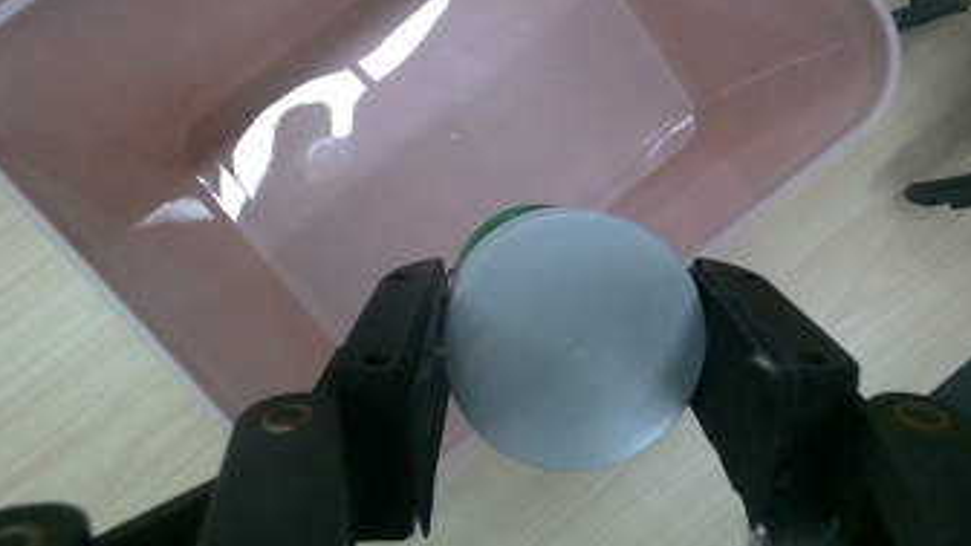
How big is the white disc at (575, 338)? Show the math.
Real size ≈ 3.7 cm
Edges: (575, 212), (575, 469)
Size in the image = 469 − 212 = 257 px
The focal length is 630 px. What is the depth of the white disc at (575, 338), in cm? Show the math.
Depth = focal length × real size / size in the image = 630 × 3.7 / 257 = 9.1 cm
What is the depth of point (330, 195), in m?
0.282
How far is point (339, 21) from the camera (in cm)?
27.4
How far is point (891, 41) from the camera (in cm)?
18.2
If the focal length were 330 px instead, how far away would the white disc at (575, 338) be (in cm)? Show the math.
Depth = focal length × real size / size in the image = 330 × 3.7 / 257 = 4.8 cm
